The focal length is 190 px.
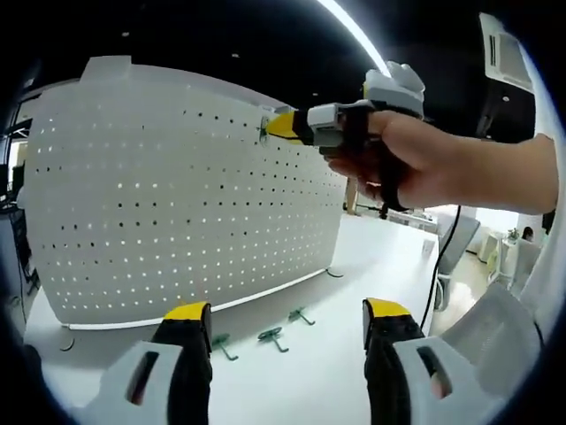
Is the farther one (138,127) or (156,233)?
(156,233)

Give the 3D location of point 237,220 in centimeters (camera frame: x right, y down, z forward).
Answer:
(-8.0, 0.7, 30.6)

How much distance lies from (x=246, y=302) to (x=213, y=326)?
0.099 meters

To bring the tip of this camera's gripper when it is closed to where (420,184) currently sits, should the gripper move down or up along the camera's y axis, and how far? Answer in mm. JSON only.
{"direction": "up", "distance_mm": 79}

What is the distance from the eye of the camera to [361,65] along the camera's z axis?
76.10 inches

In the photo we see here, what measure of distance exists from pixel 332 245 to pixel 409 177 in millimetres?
420

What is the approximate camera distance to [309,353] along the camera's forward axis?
23.9 cm

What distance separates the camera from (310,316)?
0.336 meters

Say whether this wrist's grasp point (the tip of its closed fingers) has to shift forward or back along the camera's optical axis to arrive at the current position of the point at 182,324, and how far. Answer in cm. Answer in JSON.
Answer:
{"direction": "back", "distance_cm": 5.2}

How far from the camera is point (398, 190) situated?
162 mm

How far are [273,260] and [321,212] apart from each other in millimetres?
175

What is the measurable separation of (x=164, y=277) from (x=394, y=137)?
339mm

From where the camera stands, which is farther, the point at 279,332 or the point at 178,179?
the point at 279,332

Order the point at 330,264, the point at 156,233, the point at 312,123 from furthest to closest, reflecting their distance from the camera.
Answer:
1. the point at 330,264
2. the point at 156,233
3. the point at 312,123

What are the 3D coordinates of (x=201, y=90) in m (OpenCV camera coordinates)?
(-0.121, -0.181, 0.205)

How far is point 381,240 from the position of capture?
0.981 meters

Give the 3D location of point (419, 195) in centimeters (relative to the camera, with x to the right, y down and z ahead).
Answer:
(12.2, -1.9, 13.7)

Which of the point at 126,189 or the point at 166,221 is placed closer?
the point at 126,189

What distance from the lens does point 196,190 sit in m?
0.246

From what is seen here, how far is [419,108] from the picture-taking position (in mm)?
129

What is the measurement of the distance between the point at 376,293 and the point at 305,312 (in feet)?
0.726

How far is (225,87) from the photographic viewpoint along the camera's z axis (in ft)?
7.744

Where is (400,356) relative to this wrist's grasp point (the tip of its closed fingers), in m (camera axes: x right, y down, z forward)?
(0.045, 0.001, -0.080)

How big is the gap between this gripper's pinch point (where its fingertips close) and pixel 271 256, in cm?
26.0

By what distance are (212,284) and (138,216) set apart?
0.173 meters

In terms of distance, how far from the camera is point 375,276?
1.746ft

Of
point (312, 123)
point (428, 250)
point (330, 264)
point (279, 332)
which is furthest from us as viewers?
point (428, 250)
